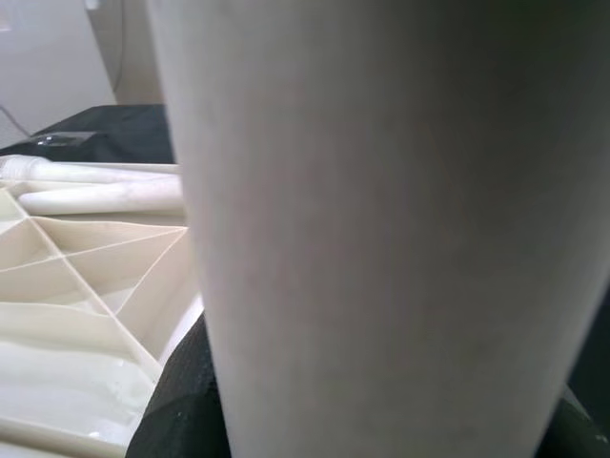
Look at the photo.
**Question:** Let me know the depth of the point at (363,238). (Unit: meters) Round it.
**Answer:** 0.05 meters or so.

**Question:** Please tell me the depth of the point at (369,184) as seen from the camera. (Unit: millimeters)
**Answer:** Estimated at 46 millimeters.

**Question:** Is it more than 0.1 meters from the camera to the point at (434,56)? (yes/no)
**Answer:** No

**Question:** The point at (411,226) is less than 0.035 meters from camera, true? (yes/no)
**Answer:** No

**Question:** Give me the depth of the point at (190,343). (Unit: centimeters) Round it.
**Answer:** The camera is 7 centimeters from the point at (190,343).

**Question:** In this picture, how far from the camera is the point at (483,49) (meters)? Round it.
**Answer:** 0.04 meters or so.

